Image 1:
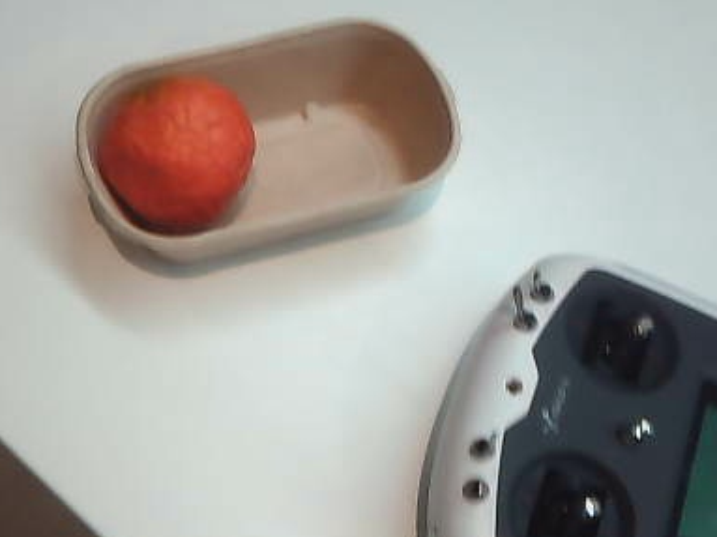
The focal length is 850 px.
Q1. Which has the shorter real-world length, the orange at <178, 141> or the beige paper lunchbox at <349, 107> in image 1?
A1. the orange

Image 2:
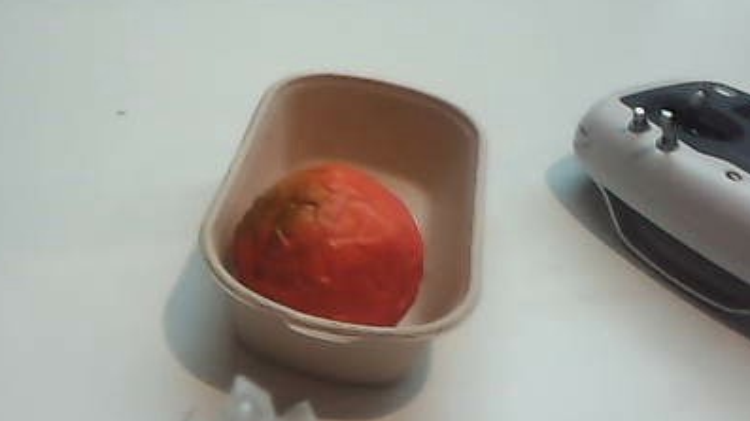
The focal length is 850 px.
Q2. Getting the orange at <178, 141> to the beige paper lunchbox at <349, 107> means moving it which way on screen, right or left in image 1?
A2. right

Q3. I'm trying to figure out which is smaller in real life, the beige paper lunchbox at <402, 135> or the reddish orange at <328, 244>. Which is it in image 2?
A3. the reddish orange

